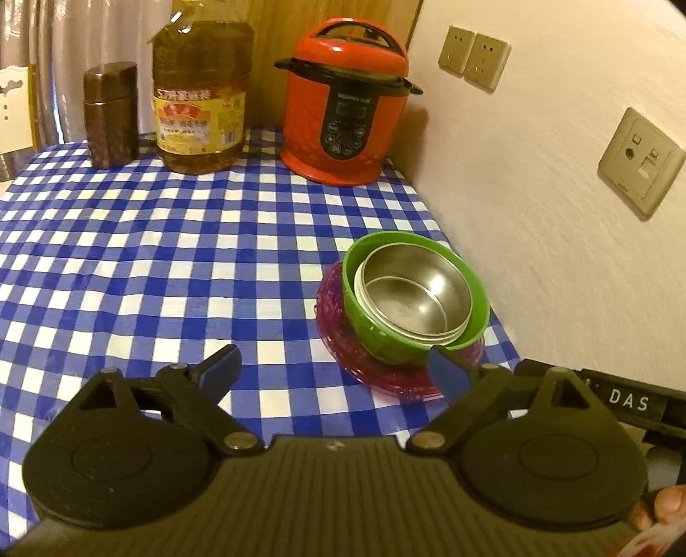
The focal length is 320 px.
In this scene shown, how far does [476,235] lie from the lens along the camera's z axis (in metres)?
0.458

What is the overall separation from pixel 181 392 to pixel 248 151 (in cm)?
58.8

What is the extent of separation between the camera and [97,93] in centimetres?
37.2

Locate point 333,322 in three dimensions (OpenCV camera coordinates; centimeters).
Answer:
(-0.1, 4.9, 30.2)

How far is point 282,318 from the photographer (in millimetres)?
344

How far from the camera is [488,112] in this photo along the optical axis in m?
0.399

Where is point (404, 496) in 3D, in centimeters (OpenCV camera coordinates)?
(1.2, 3.9, 4.5)

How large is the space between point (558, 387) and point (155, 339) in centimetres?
33.3

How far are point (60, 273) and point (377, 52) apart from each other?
21.84 inches

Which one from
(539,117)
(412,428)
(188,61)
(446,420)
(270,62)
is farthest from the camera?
(270,62)

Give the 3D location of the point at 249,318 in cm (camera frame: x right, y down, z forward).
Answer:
(-9.1, 5.2, 33.4)

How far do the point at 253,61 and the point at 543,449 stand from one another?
0.700m

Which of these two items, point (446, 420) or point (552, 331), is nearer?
point (446, 420)

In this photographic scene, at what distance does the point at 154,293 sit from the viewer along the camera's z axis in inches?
12.85

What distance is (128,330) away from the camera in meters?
0.286

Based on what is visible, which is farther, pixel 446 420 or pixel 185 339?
pixel 185 339

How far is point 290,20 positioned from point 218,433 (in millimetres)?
680

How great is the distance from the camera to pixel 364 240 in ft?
1.029

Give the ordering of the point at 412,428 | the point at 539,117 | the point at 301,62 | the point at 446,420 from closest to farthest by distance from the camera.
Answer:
the point at 446,420
the point at 412,428
the point at 539,117
the point at 301,62

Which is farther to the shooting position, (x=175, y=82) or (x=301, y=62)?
(x=301, y=62)

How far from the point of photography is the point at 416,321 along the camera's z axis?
32.0cm

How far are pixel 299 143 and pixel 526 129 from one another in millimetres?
362

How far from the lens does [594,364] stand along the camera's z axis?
0.844 feet
